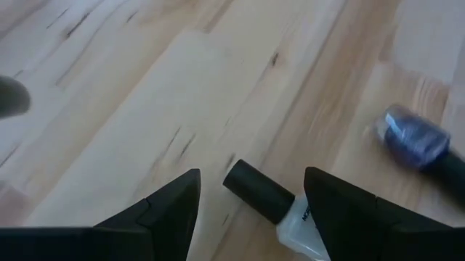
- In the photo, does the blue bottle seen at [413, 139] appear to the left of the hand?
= No
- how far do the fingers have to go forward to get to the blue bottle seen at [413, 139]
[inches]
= 0.4
